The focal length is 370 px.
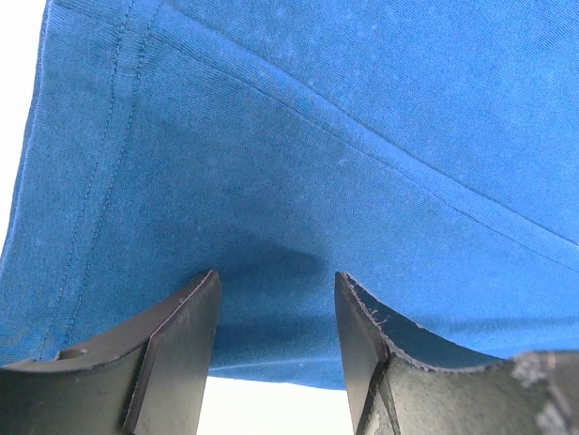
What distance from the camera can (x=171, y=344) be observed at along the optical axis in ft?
0.293

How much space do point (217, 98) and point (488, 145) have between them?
0.403 ft

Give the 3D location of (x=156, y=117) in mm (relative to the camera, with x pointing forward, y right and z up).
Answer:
(120, -44, 33)

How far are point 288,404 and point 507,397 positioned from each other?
17.2 centimetres

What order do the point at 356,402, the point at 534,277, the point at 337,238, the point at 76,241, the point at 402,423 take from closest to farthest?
1. the point at 402,423
2. the point at 356,402
3. the point at 76,241
4. the point at 337,238
5. the point at 534,277

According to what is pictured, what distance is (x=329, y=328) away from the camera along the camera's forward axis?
0.562 ft

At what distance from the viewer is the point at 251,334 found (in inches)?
6.33

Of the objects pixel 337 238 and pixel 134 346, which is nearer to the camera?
pixel 134 346

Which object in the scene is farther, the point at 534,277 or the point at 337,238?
the point at 534,277

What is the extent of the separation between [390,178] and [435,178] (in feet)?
0.076

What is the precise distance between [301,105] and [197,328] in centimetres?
8.3

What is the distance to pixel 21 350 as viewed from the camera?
133 millimetres

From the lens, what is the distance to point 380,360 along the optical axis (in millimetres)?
74

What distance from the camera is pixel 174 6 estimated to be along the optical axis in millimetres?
113

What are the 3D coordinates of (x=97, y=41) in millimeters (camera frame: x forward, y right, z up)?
(106, -56, 51)

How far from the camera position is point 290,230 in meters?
0.149

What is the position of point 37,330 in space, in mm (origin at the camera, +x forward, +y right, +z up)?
(132, -91, -41)

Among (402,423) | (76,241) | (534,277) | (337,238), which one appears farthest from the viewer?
(534,277)

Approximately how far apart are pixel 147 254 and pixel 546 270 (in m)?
0.211

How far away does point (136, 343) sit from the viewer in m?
0.078

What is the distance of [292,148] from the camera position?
0.448 feet

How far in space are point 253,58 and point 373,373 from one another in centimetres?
10.2

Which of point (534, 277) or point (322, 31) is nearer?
point (322, 31)
